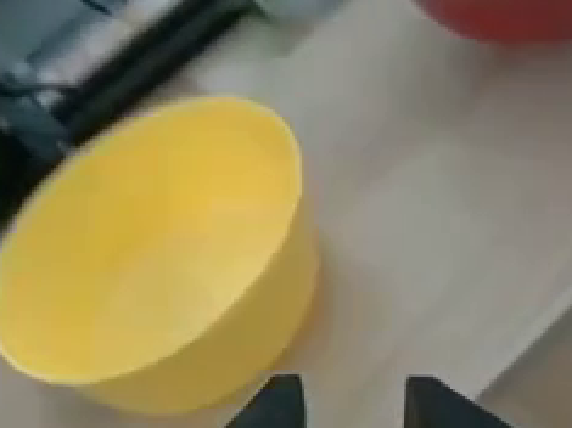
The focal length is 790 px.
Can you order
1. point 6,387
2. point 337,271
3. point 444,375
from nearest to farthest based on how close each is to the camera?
point 444,375 → point 337,271 → point 6,387

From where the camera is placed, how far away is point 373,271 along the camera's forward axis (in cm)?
26.8

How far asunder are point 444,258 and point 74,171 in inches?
5.57

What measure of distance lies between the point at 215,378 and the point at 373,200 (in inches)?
3.58

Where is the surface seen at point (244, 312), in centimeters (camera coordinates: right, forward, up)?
(-1.2, 22.8, -2.9)

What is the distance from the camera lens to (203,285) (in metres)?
0.292

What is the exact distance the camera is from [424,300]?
0.252m

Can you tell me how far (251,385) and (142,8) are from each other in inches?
23.36

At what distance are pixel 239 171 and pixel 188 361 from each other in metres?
0.088

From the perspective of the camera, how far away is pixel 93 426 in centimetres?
27.4

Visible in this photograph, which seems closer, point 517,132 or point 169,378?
point 169,378

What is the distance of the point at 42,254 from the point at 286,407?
217 millimetres

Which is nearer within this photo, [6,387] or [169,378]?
[169,378]

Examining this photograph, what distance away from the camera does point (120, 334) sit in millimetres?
292

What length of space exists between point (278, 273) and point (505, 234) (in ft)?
0.253

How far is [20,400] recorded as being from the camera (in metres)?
0.296

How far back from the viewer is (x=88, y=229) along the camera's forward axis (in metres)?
0.303

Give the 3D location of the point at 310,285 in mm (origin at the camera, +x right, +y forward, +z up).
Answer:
(8, 258, -24)

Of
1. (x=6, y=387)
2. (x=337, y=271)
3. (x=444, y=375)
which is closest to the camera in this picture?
(x=444, y=375)

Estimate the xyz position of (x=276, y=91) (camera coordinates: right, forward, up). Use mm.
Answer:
(-5, 359, 55)

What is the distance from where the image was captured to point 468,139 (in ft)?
0.955

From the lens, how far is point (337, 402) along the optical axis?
240 mm
